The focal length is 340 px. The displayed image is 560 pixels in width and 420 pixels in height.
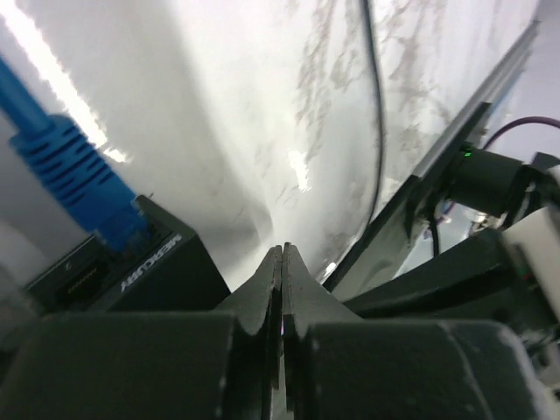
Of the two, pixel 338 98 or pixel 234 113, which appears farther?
pixel 338 98

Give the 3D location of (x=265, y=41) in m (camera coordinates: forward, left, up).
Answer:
(0.114, 0.006, 0.057)

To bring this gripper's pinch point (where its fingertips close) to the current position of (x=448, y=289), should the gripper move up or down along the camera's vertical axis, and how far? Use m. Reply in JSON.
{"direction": "down", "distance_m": 0.022}

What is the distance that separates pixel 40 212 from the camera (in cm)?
8.1

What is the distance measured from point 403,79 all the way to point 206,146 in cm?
15.1

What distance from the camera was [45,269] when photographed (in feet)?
0.29

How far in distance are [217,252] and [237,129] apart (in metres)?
0.05

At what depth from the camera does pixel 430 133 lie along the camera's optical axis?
29.4 cm

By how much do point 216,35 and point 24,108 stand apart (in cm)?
5.4

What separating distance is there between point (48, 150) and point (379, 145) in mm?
188

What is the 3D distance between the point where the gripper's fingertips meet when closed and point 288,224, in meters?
0.03

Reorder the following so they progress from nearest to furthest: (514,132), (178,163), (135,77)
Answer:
(135,77), (178,163), (514,132)

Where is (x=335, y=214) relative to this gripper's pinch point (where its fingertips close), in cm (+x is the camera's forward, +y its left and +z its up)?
(6.2, -3.3, 1.7)

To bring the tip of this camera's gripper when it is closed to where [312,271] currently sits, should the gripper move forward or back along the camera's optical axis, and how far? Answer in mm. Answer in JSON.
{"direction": "forward", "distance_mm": 70}

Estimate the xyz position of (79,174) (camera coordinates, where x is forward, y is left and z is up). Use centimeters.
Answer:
(7.4, 4.5, 0.8)

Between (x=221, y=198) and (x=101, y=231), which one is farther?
(x=221, y=198)

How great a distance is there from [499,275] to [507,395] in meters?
0.17

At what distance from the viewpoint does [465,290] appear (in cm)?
17.6

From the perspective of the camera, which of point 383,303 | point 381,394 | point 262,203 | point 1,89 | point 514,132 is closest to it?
point 381,394

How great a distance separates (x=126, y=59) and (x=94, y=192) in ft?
0.11

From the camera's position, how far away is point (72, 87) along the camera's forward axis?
7.6 cm

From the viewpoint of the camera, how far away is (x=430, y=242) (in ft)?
1.46

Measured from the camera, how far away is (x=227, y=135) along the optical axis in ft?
0.39

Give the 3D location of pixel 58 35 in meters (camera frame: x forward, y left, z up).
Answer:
(0.071, 0.047, 0.037)

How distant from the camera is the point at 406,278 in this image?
0.19 metres

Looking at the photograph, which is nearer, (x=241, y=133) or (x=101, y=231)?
(x=101, y=231)

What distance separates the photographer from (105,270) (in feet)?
0.28
